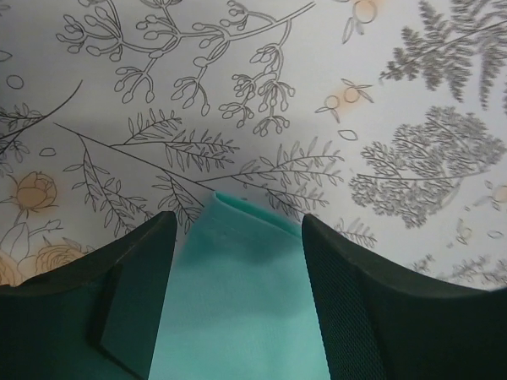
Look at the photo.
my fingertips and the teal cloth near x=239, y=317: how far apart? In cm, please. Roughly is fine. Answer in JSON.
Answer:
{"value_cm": 6}
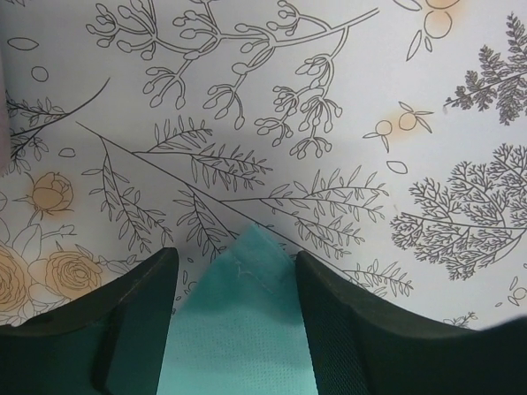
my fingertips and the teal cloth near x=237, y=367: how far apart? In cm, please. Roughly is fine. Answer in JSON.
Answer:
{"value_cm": 6}
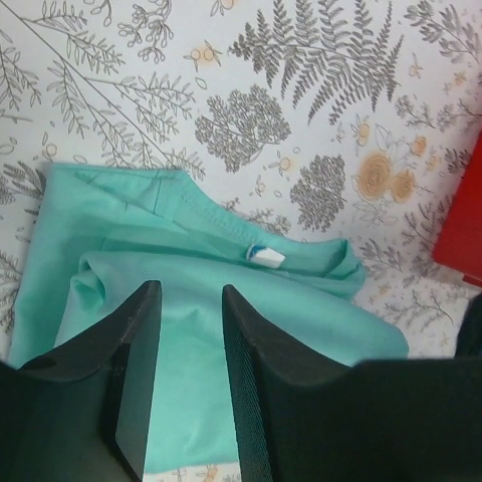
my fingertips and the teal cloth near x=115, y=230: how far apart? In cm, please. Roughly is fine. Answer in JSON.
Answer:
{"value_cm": 11}
